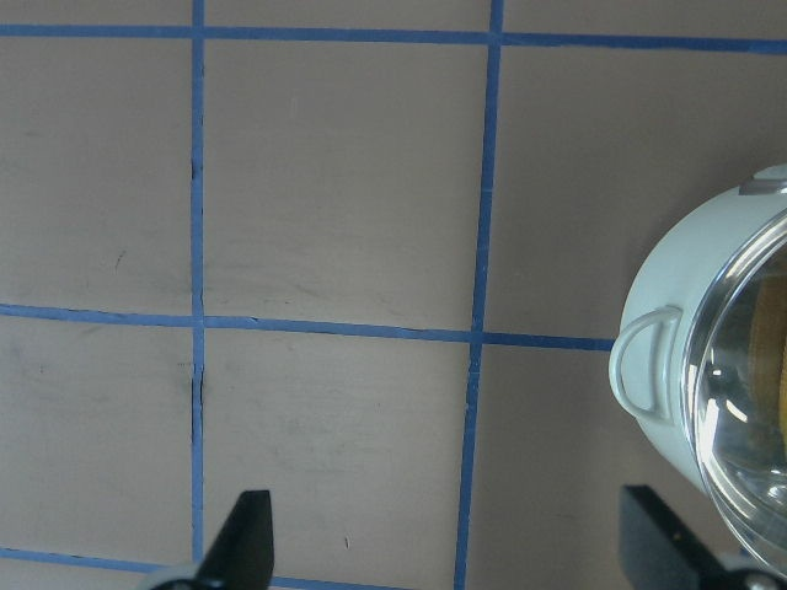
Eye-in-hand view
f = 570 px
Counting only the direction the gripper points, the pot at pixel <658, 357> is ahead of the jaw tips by 19.2 centimeters.
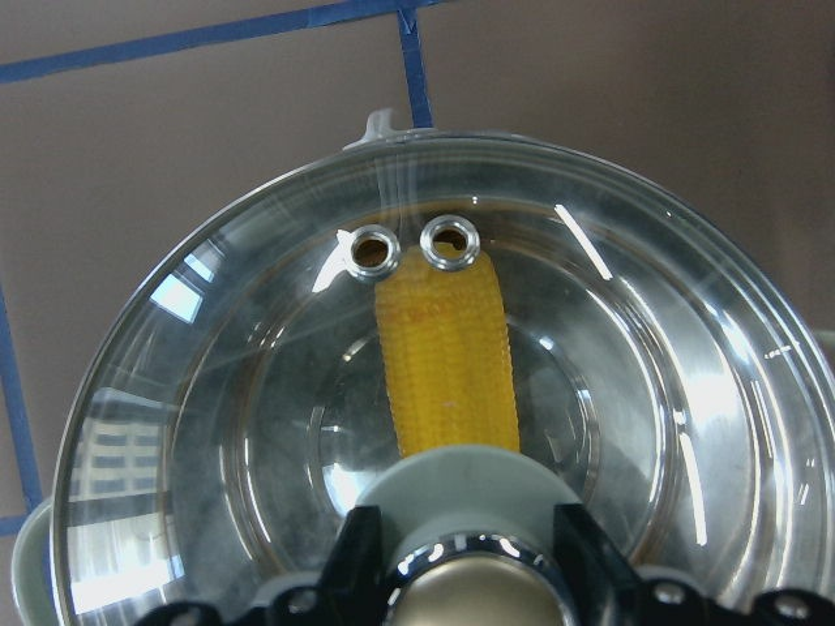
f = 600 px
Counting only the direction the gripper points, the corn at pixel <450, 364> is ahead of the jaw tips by 6.6 centimeters.
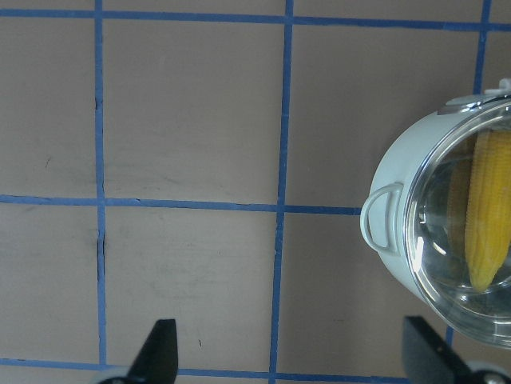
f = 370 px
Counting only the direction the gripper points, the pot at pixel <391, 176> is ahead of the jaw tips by 24.5 centimeters.
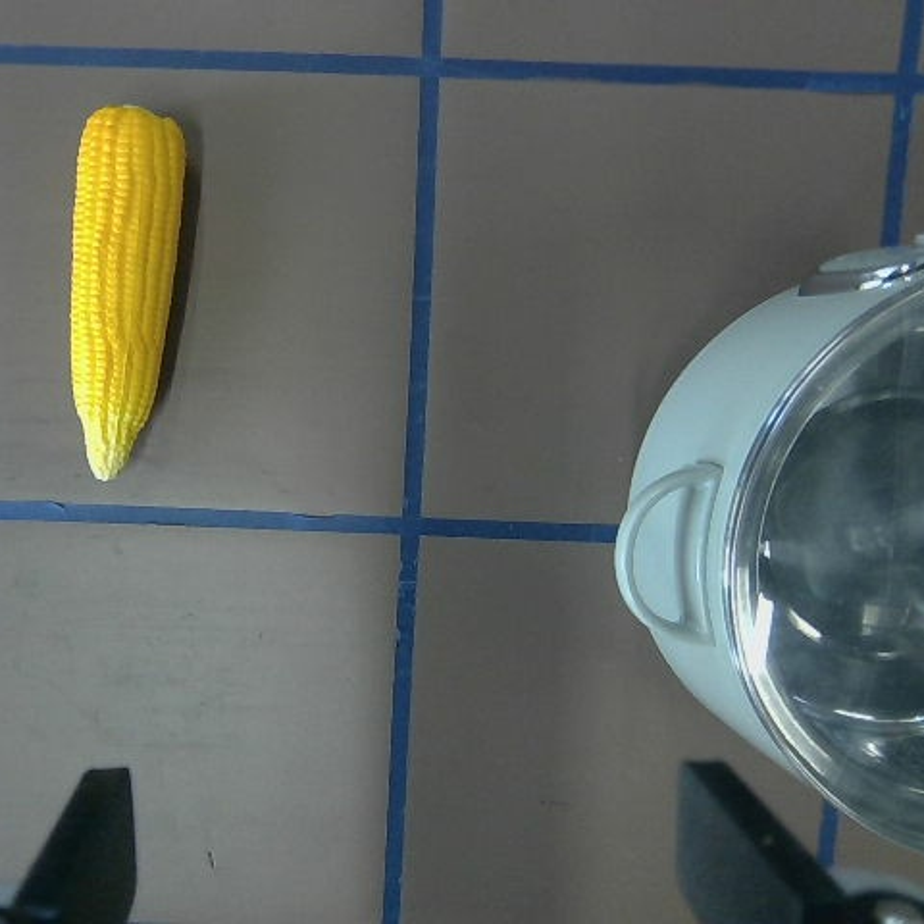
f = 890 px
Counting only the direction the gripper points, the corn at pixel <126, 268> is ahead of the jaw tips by 28.0 centimeters.
